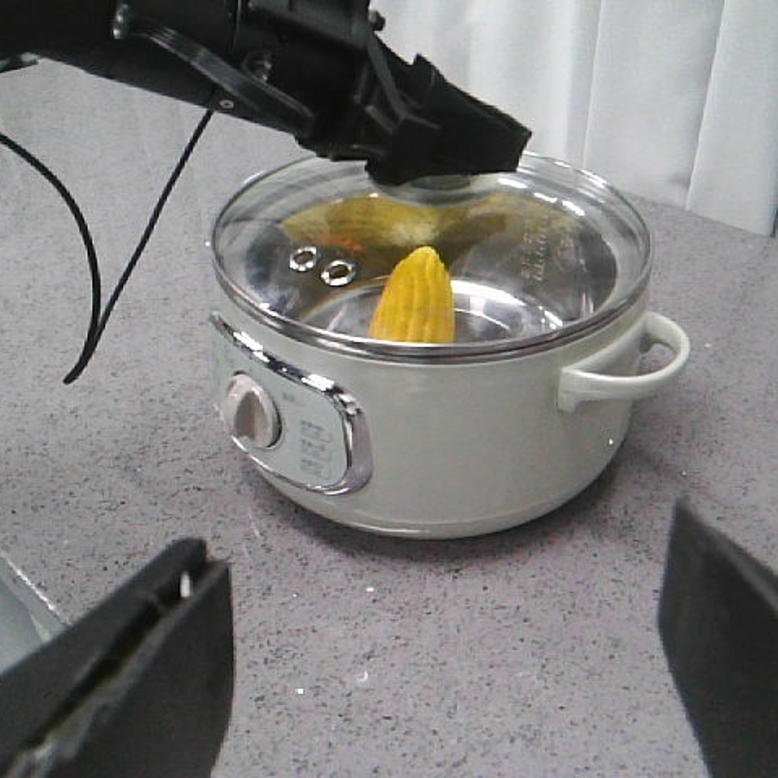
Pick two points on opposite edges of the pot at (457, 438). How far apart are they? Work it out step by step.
True span ≈ 23.3 cm
Edges: (215, 352), (688, 341)
Span in the image = √((688 - 215)² + (352 - 341)²) = 473 px
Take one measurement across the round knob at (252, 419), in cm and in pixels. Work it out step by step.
True span ≈ 3.7 cm
Edges: (232, 378), (266, 446)
Span in the image = √((266 - 232)² + (446 - 378)²) = 76 px
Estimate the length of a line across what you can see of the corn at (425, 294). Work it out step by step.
True span ≈ 4.2 cm
Edges: (381, 294), (451, 294)
Span in the image = 451 - 381 = 70 px
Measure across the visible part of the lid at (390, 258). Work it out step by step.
True span ≈ 22.3 cm
Edges: (216, 261), (649, 255)
Span in the image = √((649 - 216)² + (261 - 255)²) = 433 px
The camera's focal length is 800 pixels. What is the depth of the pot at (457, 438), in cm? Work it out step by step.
Distance from the camera = focal length × true span / span in the image = 800 × 23.3 / 473 = 39.4 cm
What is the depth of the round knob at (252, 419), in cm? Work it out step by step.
Distance from the camera = focal length × true span / span in the image = 800 × 3.7 / 76 = 38.9 cm
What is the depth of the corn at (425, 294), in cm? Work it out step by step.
Distance from the camera = focal length × true span / span in the image = 800 × 4.2 / 70 = 48.0 cm
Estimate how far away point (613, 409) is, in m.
0.41
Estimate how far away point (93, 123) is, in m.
0.93
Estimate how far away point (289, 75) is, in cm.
34.7
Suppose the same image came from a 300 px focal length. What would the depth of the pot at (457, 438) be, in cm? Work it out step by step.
Distance from the camera = focal length × true span / span in the image = 300 × 23.3 / 473 = 14.8 cm
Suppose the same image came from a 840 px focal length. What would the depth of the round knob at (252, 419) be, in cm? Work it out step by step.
Distance from the camera = focal length × true span / span in the image = 840 × 3.7 / 76 = 40.9 cm
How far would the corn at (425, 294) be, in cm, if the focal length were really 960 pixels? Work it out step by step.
Distance from the camera = focal length × true span / span in the image = 960 × 4.2 / 70 = 57.6 cm
